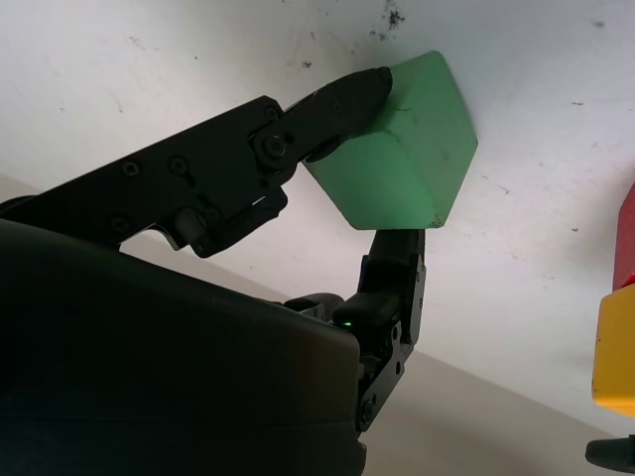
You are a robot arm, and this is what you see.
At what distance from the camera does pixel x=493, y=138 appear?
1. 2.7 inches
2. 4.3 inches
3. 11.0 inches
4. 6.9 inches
4
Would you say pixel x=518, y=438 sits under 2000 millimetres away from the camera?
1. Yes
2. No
1
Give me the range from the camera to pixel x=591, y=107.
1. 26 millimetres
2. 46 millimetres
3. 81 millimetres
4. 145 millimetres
4
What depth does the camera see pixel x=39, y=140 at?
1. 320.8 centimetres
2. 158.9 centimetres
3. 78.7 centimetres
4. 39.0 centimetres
4
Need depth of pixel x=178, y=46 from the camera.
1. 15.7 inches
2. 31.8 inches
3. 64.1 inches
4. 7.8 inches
4
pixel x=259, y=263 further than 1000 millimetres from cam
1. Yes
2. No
2
